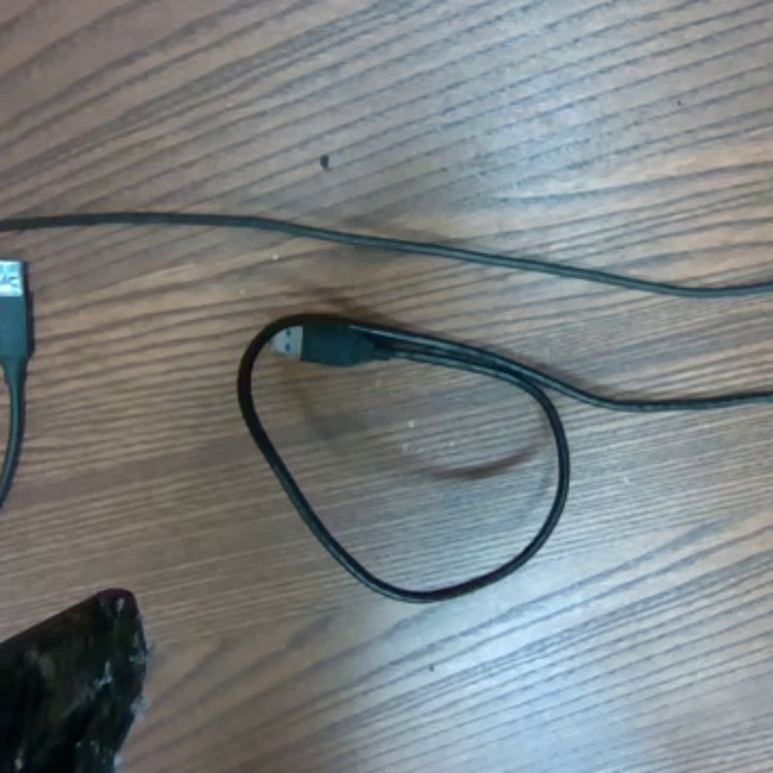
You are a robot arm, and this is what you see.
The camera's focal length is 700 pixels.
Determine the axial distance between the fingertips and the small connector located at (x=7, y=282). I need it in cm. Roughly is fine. 19 centimetres.
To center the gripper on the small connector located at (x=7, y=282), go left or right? Left.
